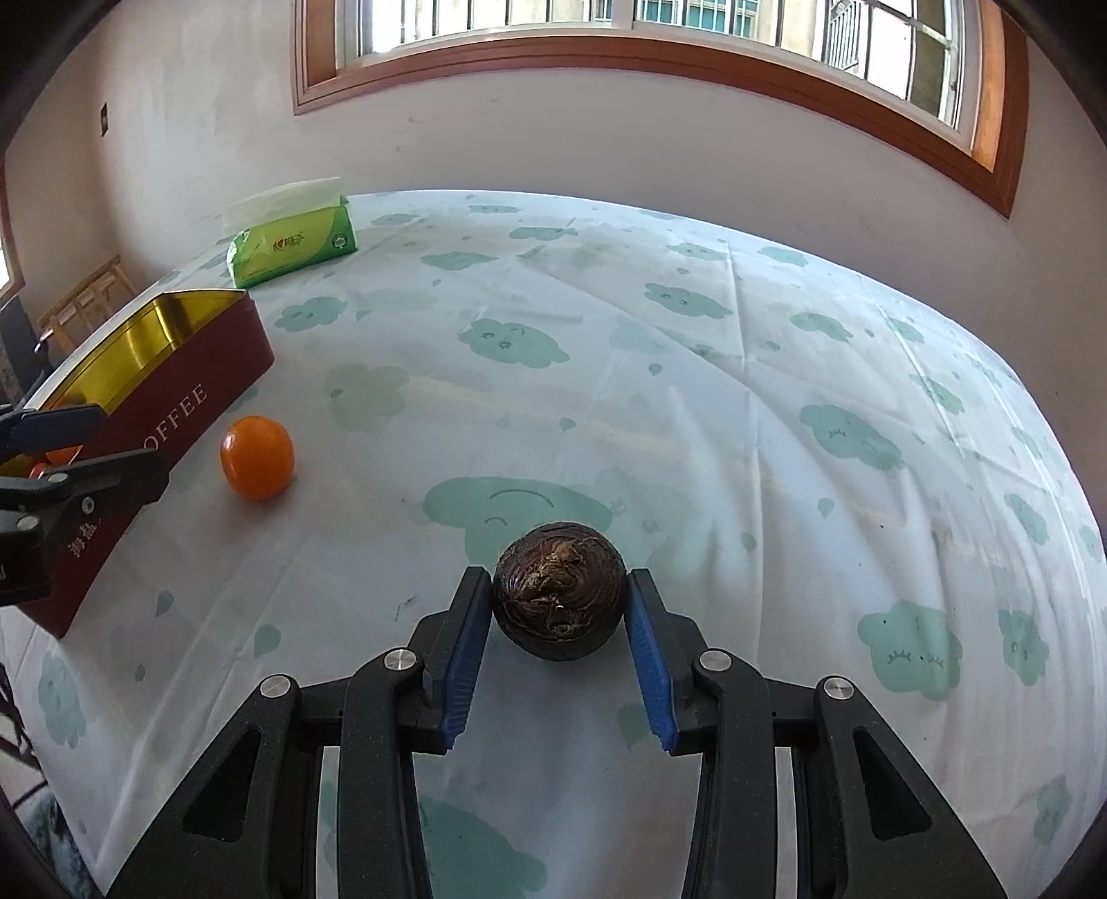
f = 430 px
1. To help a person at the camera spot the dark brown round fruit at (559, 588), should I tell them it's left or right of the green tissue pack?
right
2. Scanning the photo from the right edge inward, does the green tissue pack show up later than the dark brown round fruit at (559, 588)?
yes
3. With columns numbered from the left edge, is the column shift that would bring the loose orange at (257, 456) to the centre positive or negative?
positive
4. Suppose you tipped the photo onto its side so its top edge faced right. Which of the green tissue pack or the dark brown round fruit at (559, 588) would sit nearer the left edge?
the dark brown round fruit
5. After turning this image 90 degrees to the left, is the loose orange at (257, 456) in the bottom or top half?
bottom
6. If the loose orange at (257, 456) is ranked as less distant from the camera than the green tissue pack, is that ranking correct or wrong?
correct
